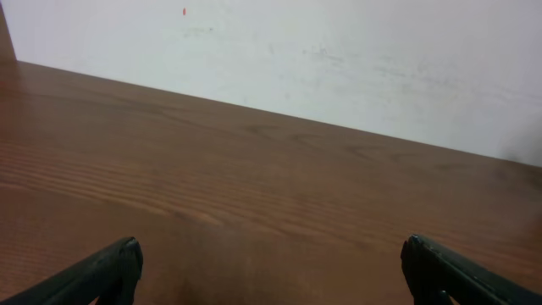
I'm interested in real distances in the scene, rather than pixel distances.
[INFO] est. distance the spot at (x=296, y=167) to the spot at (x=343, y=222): 4.8 inches
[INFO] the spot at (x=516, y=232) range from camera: 16.5 inches
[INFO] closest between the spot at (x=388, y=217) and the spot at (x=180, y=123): The spot at (x=388, y=217)
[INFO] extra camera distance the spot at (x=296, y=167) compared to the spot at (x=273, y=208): 3.6 inches
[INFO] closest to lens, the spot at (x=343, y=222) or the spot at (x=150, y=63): The spot at (x=343, y=222)
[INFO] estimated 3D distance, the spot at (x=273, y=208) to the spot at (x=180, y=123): 9.8 inches
